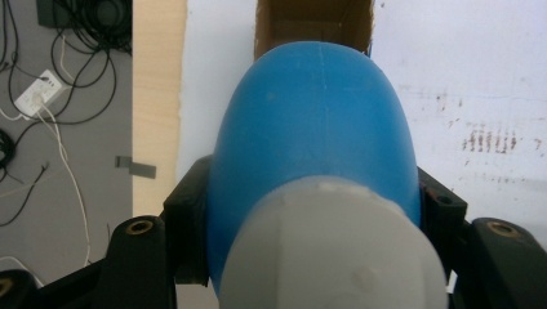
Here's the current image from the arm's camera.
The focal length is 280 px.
point (379, 41) camera range:
0.39 metres
distance from point (454, 262) to point (459, 175):
0.40 metres
point-to-point distance point (453, 241)–point (151, 110):
0.43 metres
greater camera distance (point (151, 110), point (453, 241)):
point (151, 110)
point (459, 175) z distance from camera:
0.41 metres
direct distance point (118, 130)–point (48, 195):
0.46 metres
